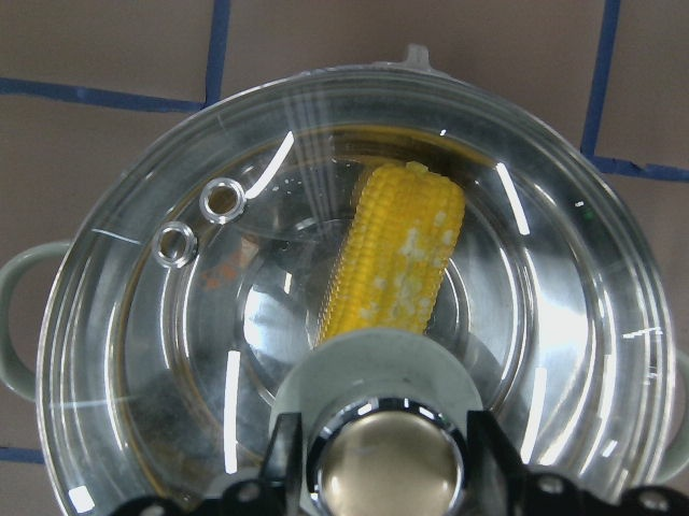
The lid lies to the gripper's left.
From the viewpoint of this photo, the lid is 241 mm away.
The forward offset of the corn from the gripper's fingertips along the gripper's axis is 75 mm.
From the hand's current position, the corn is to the right.
